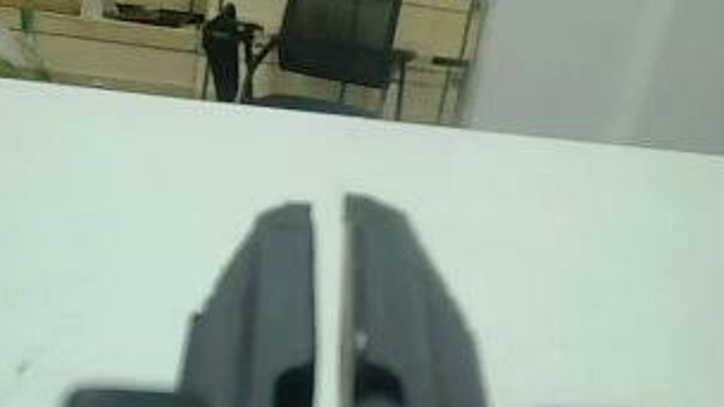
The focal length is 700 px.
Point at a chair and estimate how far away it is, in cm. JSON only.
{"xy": [329, 34], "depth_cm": 235.8}
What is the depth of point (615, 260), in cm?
39.7
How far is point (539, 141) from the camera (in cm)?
69.4
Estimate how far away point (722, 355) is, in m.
0.302
